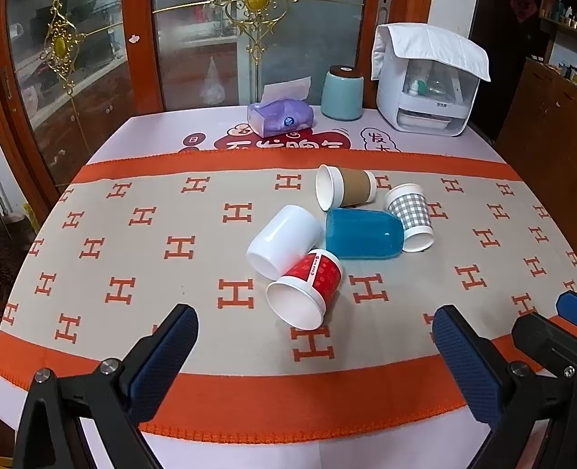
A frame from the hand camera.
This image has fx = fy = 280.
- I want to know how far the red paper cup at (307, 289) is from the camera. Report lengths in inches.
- Approx. 11.0 in.
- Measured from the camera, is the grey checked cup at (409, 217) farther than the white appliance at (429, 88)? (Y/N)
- N.
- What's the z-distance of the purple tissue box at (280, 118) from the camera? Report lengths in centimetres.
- Approx. 60.0 cm.
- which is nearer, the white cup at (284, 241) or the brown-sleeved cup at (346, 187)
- The white cup.
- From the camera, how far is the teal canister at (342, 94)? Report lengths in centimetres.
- Approx. 63.9 cm.
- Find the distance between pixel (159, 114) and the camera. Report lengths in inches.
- Approx. 29.0 in.
